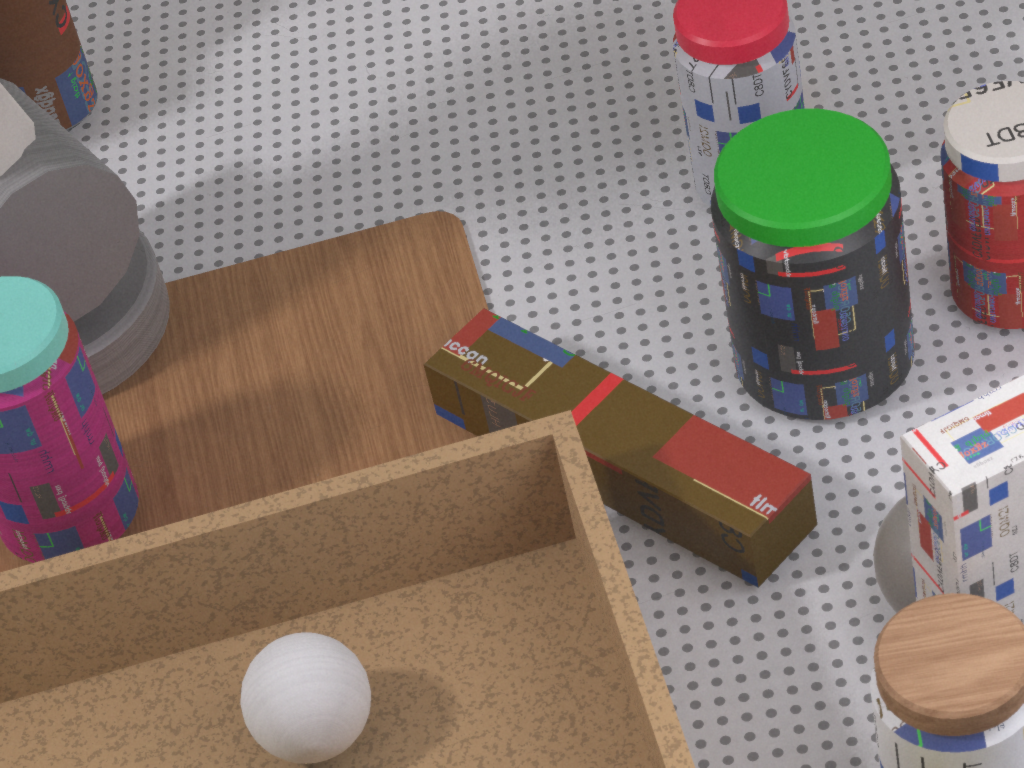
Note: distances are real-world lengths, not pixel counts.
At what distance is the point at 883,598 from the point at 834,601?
2.2 cm

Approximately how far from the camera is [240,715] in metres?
1.320

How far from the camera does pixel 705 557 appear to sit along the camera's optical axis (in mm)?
1340

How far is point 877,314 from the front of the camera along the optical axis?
134.7cm

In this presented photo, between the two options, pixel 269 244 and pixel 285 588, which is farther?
pixel 269 244

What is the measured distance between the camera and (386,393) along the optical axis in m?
1.447

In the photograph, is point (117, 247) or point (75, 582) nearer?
point (75, 582)

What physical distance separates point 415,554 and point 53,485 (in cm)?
17.1

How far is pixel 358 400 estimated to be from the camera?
4.748 ft

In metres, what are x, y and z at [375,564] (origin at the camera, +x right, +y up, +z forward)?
(-0.062, -0.082, 1.340)

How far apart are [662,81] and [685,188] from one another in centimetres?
8.6

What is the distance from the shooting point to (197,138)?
160.8cm

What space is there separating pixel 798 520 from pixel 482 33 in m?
0.421

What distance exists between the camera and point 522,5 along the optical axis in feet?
5.384

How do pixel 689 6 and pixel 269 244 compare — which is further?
pixel 269 244

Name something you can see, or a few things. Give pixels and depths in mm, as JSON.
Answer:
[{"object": "ball", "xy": [305, 698], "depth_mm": 1256}]

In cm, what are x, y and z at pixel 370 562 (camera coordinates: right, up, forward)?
(-6.4, -8.1, 133.9)

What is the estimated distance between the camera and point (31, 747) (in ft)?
4.353
